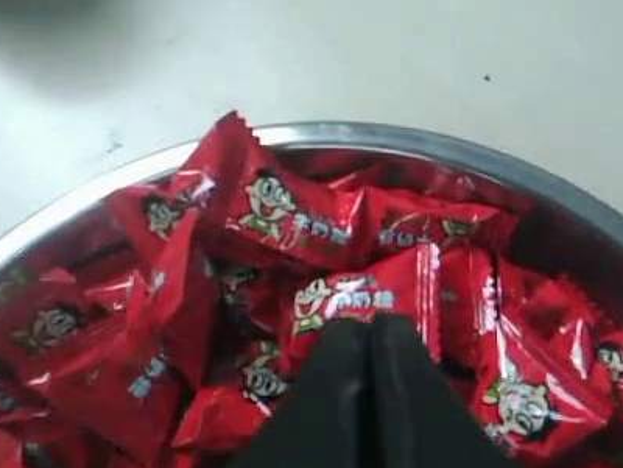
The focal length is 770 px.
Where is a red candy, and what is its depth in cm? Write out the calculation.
Location: (401, 284)
Edges: (283, 313), (438, 301)
Apparent size = sqrt((438 - 283)**2 + (313 - 301)**2) = 155 px
True size ~ 3.8 cm
Depth = focal length * true size / apparent size = 770 * 3.8 / 155 = 18.9 cm
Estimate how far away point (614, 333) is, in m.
0.175
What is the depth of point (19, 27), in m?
0.279
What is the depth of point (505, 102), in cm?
24.0
